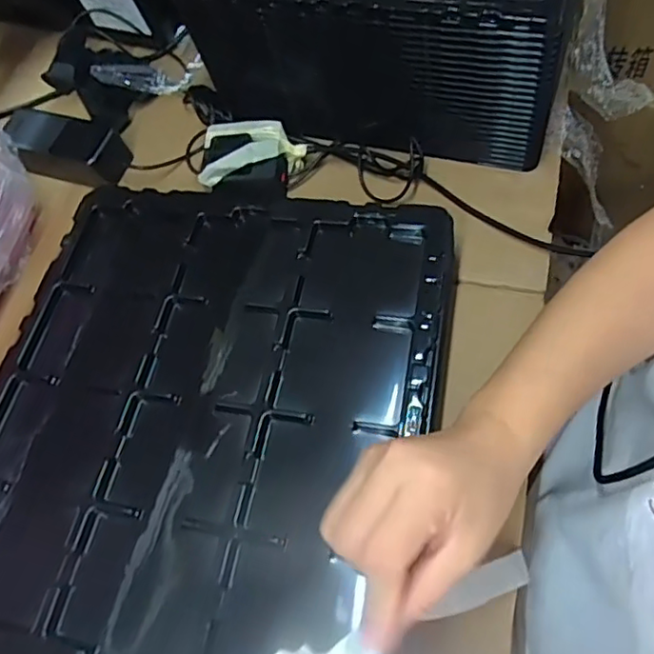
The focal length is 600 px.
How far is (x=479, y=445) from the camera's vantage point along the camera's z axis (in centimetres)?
33.3

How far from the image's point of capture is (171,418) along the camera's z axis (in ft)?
1.52

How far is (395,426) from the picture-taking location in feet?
1.39

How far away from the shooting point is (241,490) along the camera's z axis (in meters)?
0.43

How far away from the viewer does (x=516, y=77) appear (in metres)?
0.47

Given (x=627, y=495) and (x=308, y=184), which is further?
(x=308, y=184)

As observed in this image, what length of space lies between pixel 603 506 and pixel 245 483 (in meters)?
0.24

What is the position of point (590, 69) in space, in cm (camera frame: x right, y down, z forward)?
(35.3, -34.5, 76.8)

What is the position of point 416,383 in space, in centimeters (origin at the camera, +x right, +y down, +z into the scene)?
(6.4, 3.8, 43.1)

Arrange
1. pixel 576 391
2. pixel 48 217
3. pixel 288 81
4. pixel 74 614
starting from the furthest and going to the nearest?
pixel 48 217
pixel 288 81
pixel 74 614
pixel 576 391

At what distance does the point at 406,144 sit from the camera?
0.58 m

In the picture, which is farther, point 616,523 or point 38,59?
point 38,59

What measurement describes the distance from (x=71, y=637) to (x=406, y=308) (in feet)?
1.04

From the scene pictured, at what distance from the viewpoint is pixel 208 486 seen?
0.44m

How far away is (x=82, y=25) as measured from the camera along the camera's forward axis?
2.249ft

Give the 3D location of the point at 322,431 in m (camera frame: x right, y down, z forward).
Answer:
(-0.003, 0.079, 0.482)

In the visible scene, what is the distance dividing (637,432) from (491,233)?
200mm

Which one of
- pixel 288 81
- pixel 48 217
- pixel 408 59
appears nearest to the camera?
pixel 408 59

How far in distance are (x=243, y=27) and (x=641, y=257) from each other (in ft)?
1.24

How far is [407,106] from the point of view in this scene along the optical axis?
53.3 cm

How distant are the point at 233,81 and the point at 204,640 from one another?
485 mm

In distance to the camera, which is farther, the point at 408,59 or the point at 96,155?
the point at 96,155

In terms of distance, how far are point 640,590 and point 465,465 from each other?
0.14 meters
